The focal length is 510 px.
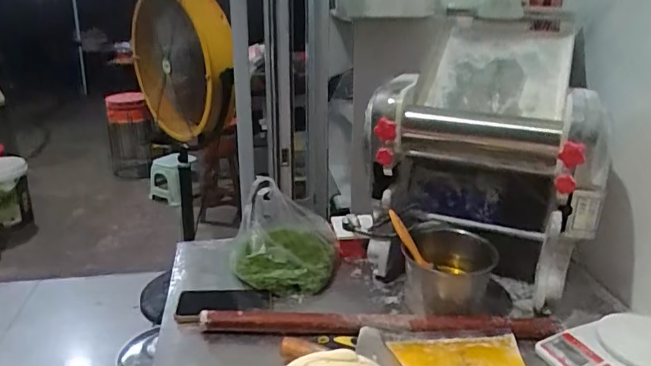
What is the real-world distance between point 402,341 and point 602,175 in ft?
1.238

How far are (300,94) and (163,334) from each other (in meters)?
2.022

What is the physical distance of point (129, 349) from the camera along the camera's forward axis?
157.8cm

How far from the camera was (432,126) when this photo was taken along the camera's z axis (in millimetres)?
815

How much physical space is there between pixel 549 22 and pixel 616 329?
596 mm

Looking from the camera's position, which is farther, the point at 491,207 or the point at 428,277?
the point at 491,207

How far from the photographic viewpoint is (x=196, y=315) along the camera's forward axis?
0.824 meters

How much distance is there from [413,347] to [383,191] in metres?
0.266

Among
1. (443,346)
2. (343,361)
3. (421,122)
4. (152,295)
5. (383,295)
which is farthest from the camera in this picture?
(152,295)

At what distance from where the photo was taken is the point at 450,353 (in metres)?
0.722

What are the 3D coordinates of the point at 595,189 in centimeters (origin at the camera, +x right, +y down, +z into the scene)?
(38.8, 1.0, 72.6)

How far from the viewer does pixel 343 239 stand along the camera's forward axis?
39.93 inches

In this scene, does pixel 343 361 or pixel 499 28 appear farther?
pixel 499 28

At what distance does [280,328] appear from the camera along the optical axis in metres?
0.800

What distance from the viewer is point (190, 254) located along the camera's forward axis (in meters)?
1.086

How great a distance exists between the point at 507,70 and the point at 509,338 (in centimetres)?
48.8

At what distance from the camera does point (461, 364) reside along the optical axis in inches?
27.37

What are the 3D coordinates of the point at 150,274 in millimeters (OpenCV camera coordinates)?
(-805, 422, 2329)

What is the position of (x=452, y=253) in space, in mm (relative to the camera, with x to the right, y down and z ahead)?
(224, 125, 894)

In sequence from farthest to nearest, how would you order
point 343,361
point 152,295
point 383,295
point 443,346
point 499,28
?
point 152,295, point 499,28, point 383,295, point 443,346, point 343,361

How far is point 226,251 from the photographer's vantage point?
40.70 inches

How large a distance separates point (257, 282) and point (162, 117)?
1389 mm
